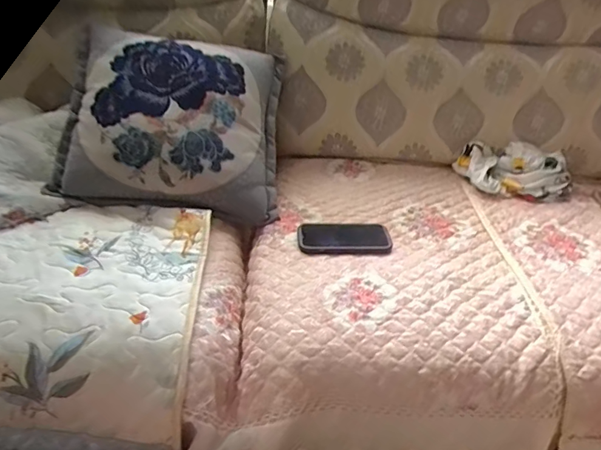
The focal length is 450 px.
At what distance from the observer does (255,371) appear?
591 mm

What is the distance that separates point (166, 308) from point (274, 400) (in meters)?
0.188

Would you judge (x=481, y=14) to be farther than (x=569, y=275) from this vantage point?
Yes

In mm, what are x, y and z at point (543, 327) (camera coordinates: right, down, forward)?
(337, 142, 624)

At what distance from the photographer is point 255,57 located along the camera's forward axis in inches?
34.93

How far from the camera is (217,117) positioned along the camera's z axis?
0.816 meters

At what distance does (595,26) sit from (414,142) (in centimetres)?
45.7

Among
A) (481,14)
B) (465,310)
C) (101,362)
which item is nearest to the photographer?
(101,362)

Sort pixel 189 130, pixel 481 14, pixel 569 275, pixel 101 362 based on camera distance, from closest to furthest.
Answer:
pixel 101 362, pixel 569 275, pixel 189 130, pixel 481 14

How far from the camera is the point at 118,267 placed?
67.0 centimetres

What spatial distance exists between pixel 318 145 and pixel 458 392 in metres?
0.612

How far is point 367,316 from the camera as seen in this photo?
2.032 feet

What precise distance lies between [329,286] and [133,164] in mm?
409

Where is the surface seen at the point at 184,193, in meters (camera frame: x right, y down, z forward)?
(-0.205, -0.056, 0.793)

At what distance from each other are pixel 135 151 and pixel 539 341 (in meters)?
0.708

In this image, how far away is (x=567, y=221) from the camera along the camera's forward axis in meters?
0.873

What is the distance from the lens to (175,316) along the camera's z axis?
60.2 cm

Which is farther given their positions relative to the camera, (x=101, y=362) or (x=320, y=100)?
(x=320, y=100)

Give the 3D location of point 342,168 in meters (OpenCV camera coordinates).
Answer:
(0.092, -0.124, 0.994)

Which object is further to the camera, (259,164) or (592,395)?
(259,164)

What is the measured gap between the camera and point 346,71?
975 millimetres

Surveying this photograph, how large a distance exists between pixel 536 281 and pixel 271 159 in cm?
50.9

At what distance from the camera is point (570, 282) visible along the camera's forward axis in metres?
0.703
